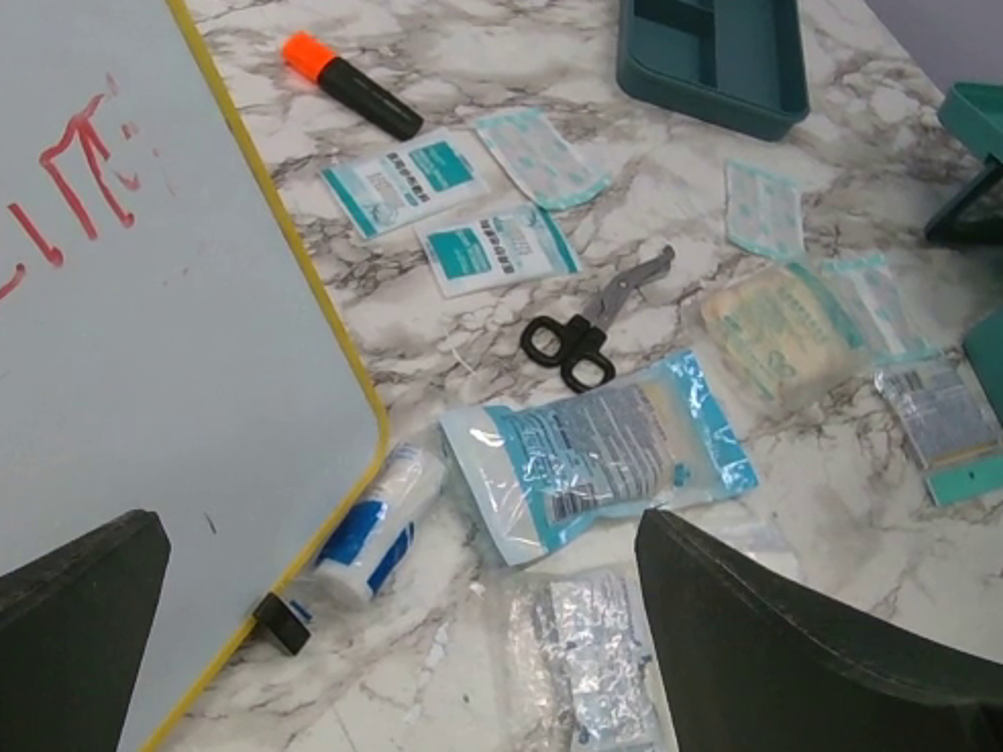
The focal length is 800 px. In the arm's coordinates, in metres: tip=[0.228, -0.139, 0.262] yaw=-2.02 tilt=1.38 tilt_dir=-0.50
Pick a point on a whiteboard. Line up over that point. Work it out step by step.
Whiteboard: pixel (56, 316)
Going straight down, the gripper lands at: (298, 724)
Gap right in the image ≈ -0.098 m
Gap up in the image ≈ 0.100 m
Image right, in the arm's axes = (cos(yaw), sin(yaw)) = (cos(-2.02), sin(-2.02)) = (-0.434, -0.901)
Image up, in the arm's axes = (-sin(yaw), cos(yaw)) = (0.901, -0.434)
Move = gap right × image right + gap up × image up = -0.098 × (-0.434, -0.901) + 0.100 × (0.901, -0.434) = (0.133, 0.045) m
New position = tip + move = (0.228, -0.139) + (0.133, 0.045) = (0.361, -0.094) m
Length of the move = √(0.133² + 0.045²) = 0.140 m
Lined up already (within 0.02 m)? 0.140 ≥ 0.02, so no
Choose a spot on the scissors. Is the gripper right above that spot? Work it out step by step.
Scissors: pixel (573, 341)
Going straight down, the gripper lands at: (298, 724)
Gap right in the image ≈ 0.149 m
Gap up in the image ≈ 0.227 m
Image right, in the arm's axes = (cos(yaw), sin(yaw)) = (cos(-2.02), sin(-2.02)) = (-0.434, -0.901)
Image up, in the arm's axes = (-sin(yaw), cos(yaw)) = (0.901, -0.434)
Move = gap right × image right + gap up × image up = 0.149 × (-0.434, -0.901) + 0.227 × (0.901, -0.434) = (0.140, -0.233) m
New position = tip + move = (0.228, -0.139) + (0.140, -0.233) = (0.368, -0.372) m
Length of the move = √(0.140² + (-0.233)²) = 0.272 m
Lined up (within 0.02 m)? 0.272 ≥ 0.02, so no
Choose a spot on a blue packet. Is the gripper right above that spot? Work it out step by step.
Blue packet: pixel (618, 449)
Going straight down, the gripper lands at: (298, 724)
Gap right in the image ≈ 0.163 m
Gap up in the image ≈ 0.147 m
Image right, in the arm's axes = (cos(yaw), sin(yaw)) = (cos(-2.02), sin(-2.02)) = (-0.434, -0.901)
Image up, in the arm's axes = (-sin(yaw), cos(yaw)) = (0.901, -0.434)
Move = gap right × image right + gap up × image up = 0.163 × (-0.434, -0.901) + 0.147 × (0.901, -0.434) = (0.062, -0.211) m
New position = tip + move = (0.228, -0.139) + (0.062, -0.211) = (0.290, -0.350) m
Length of the move = √(0.062² + (-0.211)²) = 0.220 m
Lined up (within 0.02 m)? 0.220 ≥ 0.02, so no
